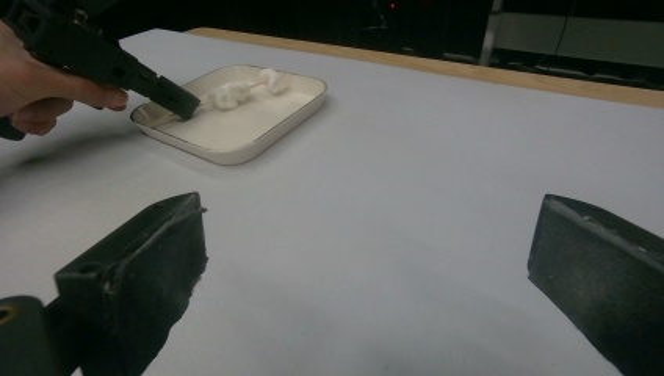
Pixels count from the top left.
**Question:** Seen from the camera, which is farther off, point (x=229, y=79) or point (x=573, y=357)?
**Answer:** Point (x=229, y=79).

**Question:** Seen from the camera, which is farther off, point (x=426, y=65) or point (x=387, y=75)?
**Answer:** Point (x=426, y=65).

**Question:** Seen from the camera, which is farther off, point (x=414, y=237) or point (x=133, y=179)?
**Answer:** Point (x=133, y=179).

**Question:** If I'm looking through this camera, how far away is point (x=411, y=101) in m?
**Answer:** Approx. 0.343 m.

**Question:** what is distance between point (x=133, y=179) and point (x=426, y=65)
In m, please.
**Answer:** Approx. 0.385 m.

